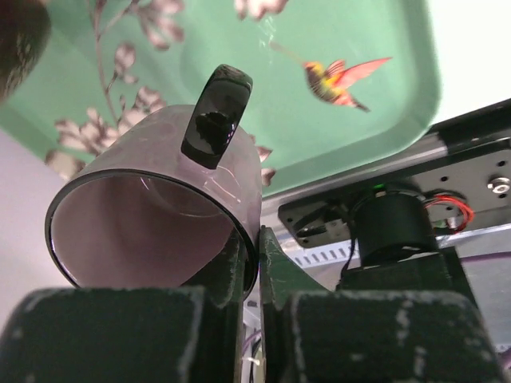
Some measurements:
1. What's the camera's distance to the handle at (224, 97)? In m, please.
0.10
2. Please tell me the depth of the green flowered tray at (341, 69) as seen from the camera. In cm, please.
20
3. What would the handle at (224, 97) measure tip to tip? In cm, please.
4
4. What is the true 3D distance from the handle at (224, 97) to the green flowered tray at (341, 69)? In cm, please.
13
